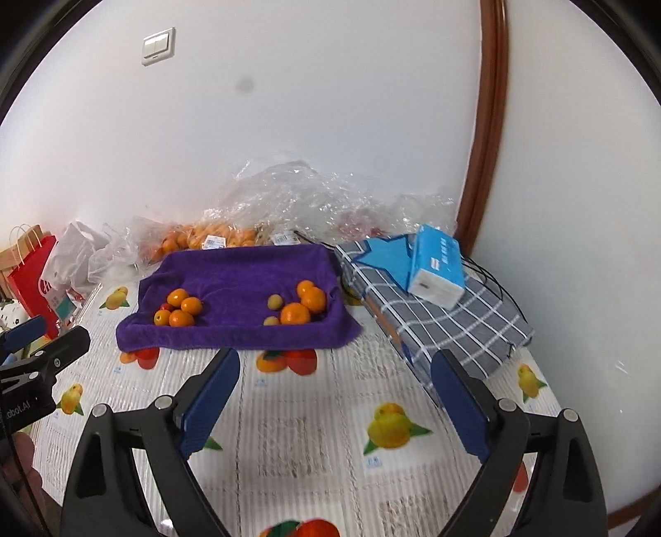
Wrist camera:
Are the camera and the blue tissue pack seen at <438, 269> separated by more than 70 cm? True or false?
False
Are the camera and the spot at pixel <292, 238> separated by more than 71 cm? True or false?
False
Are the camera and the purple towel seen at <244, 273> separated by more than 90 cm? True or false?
False
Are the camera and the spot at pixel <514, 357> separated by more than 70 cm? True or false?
False
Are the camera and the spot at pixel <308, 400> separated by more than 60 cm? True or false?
False
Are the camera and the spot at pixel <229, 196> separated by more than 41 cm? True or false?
True
